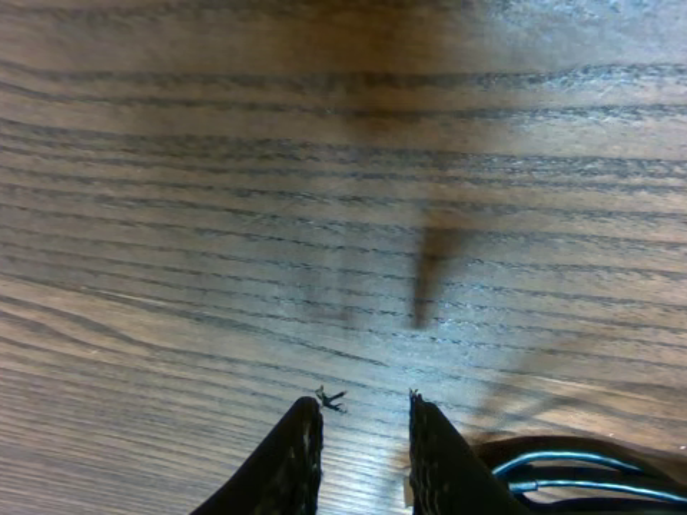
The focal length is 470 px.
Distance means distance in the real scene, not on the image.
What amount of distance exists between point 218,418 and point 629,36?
0.426 feet

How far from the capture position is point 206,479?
0.496ft

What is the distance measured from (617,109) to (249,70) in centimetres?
6.3

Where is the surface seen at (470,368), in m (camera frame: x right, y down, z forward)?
(0.031, 0.027, 0.110)

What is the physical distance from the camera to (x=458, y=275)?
97 millimetres

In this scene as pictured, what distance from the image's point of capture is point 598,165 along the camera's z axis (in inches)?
3.16

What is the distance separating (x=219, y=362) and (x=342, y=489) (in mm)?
60

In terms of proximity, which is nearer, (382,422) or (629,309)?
(629,309)

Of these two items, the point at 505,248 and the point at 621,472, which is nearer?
the point at 505,248

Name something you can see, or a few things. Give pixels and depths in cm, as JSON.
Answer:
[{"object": "counter", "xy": [339, 170], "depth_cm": 8.9}]

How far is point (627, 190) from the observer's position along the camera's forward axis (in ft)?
0.27

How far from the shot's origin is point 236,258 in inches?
4.05

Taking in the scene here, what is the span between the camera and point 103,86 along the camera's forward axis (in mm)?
87

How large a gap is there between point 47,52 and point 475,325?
0.10 metres

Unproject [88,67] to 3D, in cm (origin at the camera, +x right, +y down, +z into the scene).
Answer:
(-4.6, -3.4, 8.5)

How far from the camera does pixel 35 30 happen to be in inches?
3.28

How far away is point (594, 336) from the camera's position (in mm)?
100

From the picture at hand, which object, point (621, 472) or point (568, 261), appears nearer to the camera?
point (568, 261)
